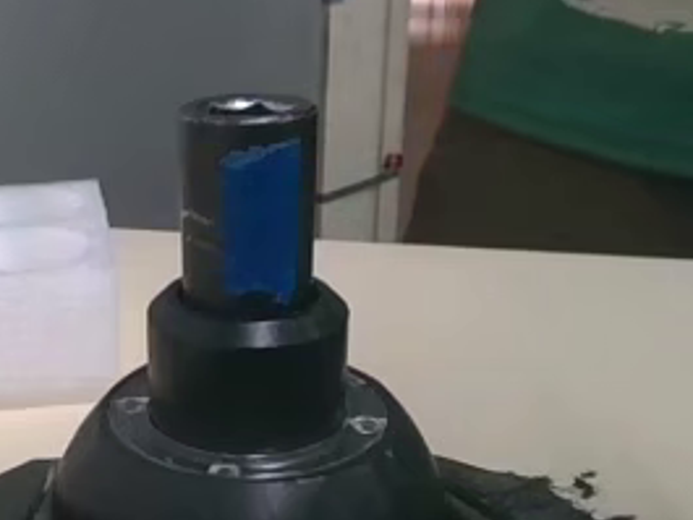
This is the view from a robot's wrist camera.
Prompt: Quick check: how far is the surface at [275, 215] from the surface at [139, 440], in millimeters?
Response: My estimate is 21 mm.

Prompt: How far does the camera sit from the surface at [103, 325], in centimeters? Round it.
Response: The surface at [103, 325] sits about 42 cm away.

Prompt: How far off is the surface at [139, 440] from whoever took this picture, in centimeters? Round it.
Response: Somewhere near 8 cm.

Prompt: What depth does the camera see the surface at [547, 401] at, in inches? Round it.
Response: I'd estimate 18 in.

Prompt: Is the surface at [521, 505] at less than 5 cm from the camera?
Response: no

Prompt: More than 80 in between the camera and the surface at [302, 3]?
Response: no

